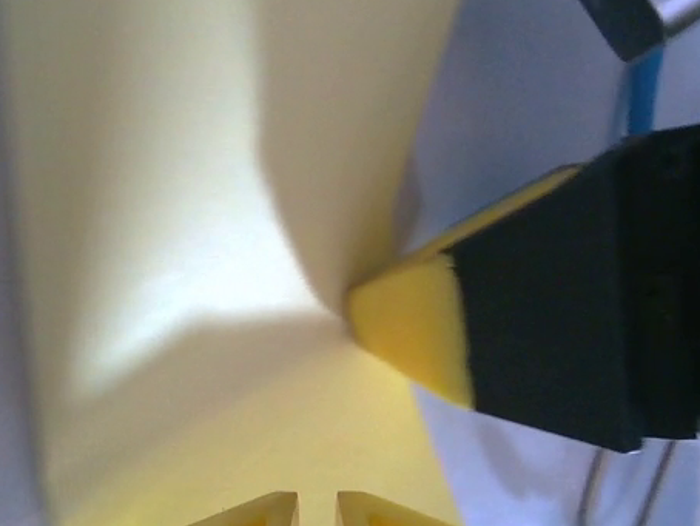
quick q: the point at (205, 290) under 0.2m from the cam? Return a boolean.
true
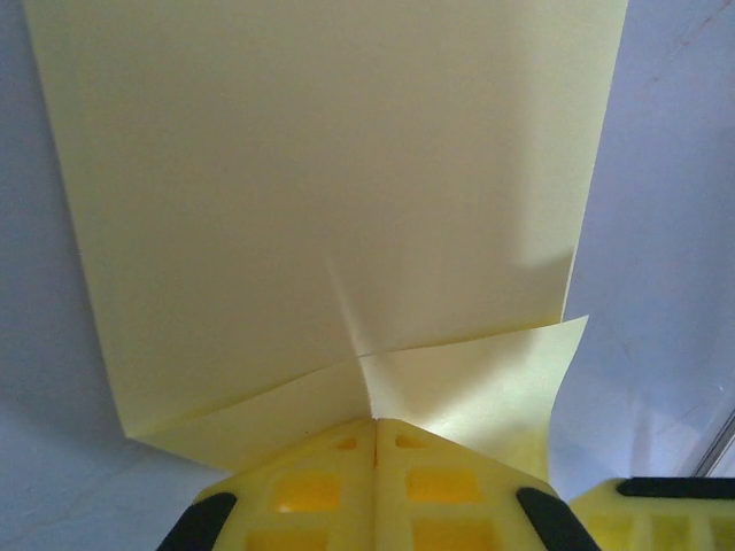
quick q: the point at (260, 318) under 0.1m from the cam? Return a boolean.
true
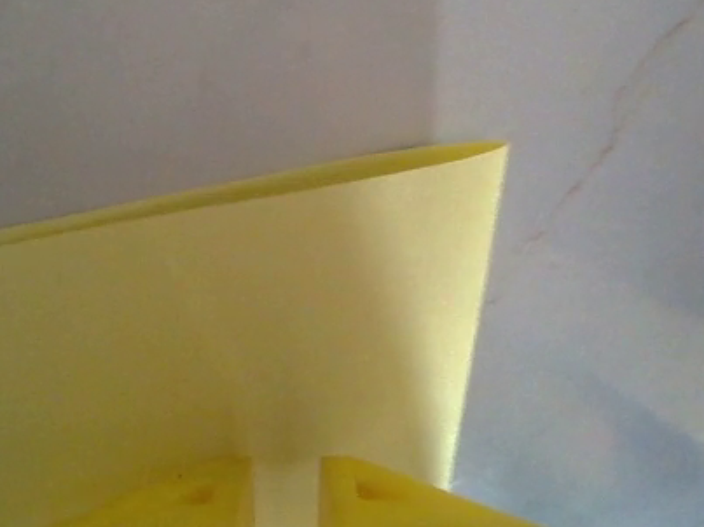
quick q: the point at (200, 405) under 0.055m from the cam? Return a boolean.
false
